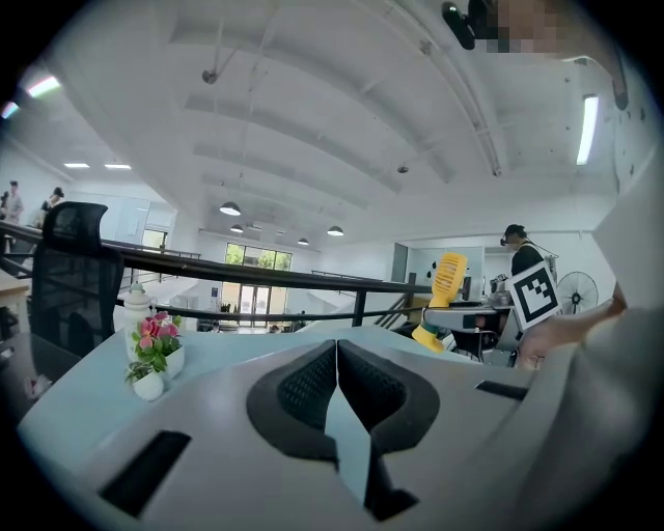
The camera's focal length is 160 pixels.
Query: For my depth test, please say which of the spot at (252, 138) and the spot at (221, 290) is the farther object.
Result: spot at (221, 290)
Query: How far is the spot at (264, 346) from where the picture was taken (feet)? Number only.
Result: 1.6
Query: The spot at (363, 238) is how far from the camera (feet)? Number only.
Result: 17.9
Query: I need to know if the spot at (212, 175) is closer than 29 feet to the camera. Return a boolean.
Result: true
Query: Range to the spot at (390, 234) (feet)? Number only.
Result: 15.4
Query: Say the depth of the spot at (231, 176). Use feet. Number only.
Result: 12.2
